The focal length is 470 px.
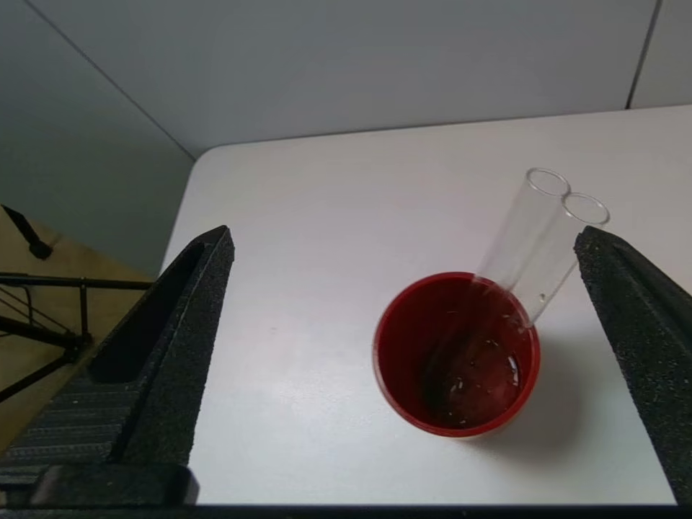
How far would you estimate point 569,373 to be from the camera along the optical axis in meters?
0.294

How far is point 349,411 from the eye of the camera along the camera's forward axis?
0.328 meters

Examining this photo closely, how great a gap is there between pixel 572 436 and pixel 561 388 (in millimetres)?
29

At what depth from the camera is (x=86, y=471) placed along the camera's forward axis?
0.063 metres

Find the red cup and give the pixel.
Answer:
[455, 352]

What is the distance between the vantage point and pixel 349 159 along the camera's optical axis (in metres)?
0.421

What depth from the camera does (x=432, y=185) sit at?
15.03 inches

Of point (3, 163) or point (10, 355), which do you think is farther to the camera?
point (10, 355)

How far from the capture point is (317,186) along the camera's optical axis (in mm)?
421

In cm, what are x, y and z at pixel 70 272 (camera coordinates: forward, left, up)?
(161.6, 93.4, -4.2)

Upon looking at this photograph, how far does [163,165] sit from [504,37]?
1.274ft

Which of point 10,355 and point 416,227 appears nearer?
point 416,227

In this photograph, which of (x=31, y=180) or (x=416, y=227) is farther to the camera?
(x=31, y=180)

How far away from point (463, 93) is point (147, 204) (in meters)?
0.470

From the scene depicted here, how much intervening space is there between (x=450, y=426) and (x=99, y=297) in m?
1.490

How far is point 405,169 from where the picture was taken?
398 millimetres

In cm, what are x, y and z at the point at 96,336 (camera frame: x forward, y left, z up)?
(143.7, 75.3, -23.2)

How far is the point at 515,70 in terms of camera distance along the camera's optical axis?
1.084 ft
